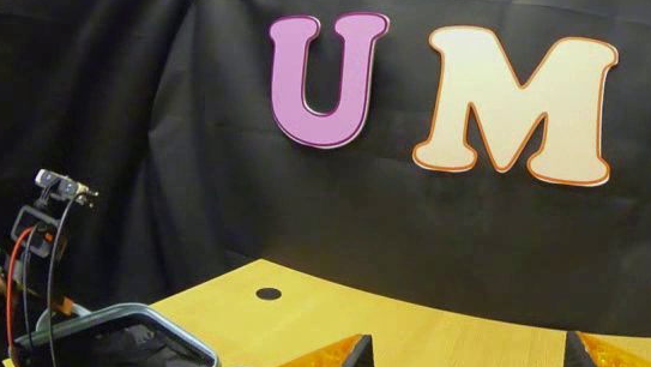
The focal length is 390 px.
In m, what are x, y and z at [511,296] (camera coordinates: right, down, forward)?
(0.370, 0.275, 0.704)

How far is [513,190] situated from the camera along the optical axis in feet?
2.205

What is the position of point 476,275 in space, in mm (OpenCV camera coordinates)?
(302, 220, 735)

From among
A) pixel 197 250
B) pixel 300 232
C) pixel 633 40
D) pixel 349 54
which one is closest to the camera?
pixel 633 40

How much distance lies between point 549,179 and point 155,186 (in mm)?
1150

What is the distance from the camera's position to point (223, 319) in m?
0.716

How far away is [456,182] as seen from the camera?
72.3 centimetres

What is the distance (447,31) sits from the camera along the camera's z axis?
0.699 metres

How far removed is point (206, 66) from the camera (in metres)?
1.029

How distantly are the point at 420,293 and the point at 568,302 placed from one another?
0.325 meters

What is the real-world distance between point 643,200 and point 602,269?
0.181m

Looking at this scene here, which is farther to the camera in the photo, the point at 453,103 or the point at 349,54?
the point at 349,54

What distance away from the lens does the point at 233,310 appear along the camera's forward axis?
75.8 cm

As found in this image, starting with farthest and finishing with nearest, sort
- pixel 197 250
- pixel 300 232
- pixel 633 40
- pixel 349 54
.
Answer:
pixel 197 250 > pixel 300 232 > pixel 349 54 > pixel 633 40

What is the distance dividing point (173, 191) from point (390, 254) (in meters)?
0.724

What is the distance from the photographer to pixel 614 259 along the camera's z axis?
58.7 cm

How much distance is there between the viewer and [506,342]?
2.013 ft

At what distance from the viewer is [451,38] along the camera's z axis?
27.43 inches

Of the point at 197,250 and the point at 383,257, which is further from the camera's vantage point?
the point at 197,250

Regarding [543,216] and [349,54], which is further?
[349,54]

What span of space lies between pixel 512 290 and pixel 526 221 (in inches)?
6.94

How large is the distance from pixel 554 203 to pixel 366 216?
1.298ft

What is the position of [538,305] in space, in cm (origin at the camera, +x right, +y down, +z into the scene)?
(42.3, 29.7, 67.7)
